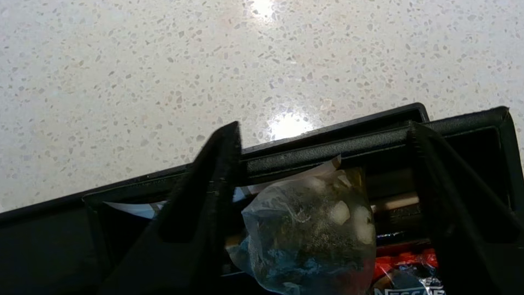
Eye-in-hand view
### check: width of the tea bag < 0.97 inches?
no

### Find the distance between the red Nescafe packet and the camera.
~6.1 inches

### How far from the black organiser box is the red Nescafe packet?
~3.0 inches

